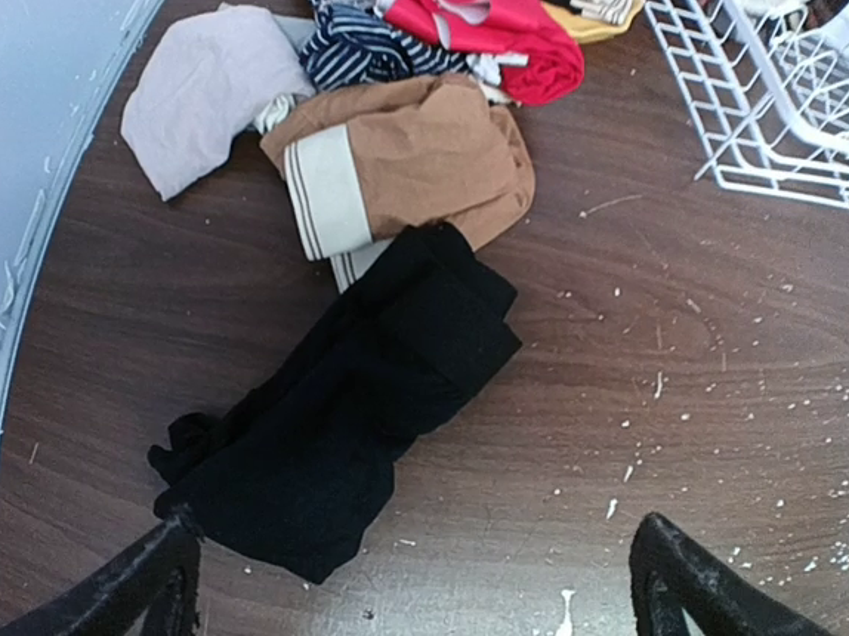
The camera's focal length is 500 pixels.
lateral correction for the black cloth near (284, 479): left by 5.6 cm
the black cloth near (284, 479) observed depth: 20.1 cm
